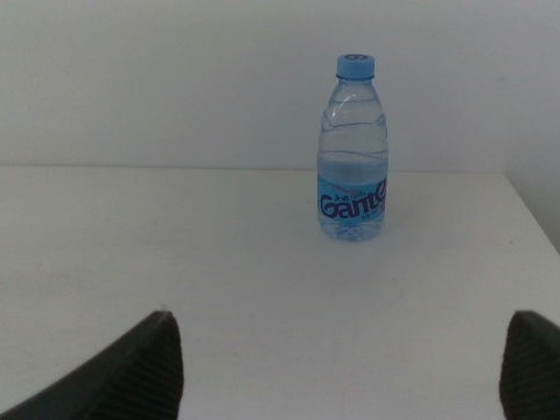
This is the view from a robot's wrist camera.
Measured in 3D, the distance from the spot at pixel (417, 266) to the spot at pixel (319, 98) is 0.245 m.
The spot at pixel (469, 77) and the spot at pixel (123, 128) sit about 0.406 m from each other.
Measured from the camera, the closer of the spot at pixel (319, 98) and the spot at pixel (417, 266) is the spot at pixel (417, 266).
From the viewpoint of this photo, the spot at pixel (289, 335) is 0.379 m away.
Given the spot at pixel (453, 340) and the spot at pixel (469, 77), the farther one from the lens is the spot at pixel (469, 77).
